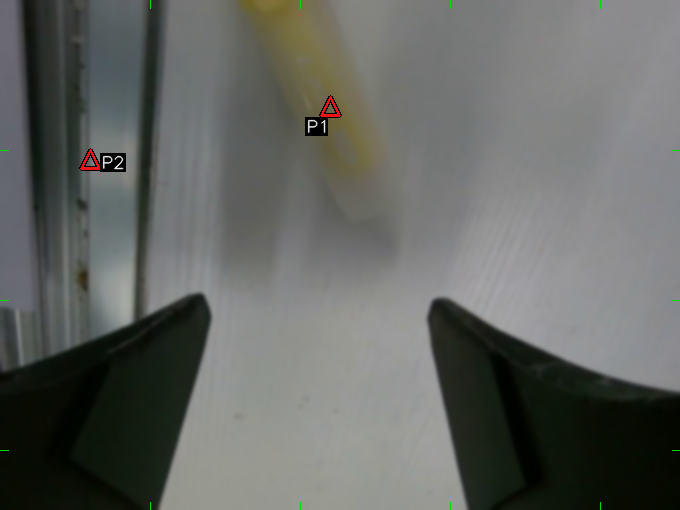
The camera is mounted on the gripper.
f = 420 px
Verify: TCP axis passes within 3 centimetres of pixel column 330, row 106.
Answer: no
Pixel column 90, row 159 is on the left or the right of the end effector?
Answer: left
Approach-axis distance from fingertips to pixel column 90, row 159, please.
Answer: 5.0 centimetres
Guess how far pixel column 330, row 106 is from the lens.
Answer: 14.1 centimetres
